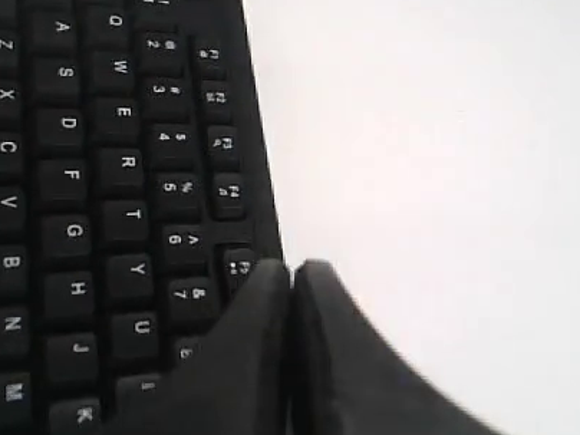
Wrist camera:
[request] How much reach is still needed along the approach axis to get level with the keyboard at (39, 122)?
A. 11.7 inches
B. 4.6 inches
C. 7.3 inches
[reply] B.
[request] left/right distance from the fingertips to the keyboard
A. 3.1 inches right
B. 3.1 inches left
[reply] B.
